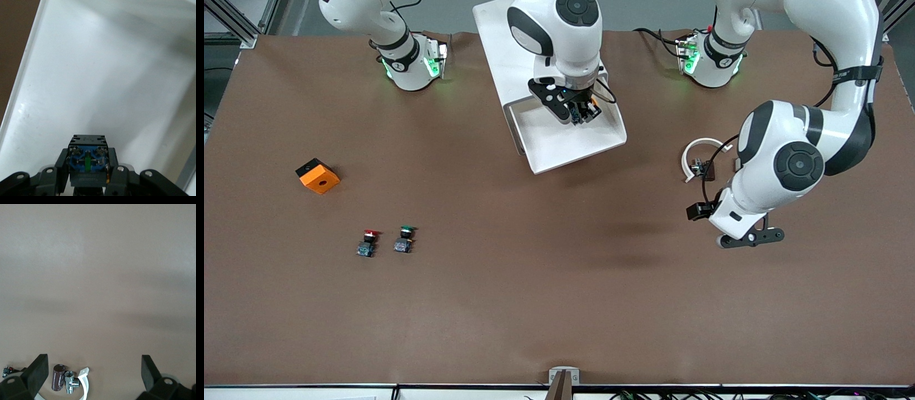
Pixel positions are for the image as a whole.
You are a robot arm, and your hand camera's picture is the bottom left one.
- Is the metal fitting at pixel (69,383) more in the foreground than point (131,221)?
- No
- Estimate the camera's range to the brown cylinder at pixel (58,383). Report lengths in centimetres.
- 40.3cm
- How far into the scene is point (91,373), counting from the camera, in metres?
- 0.413m
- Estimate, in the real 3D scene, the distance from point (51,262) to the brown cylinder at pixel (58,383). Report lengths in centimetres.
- 29.9cm
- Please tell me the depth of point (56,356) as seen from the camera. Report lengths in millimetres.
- 412mm
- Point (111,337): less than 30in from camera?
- Yes
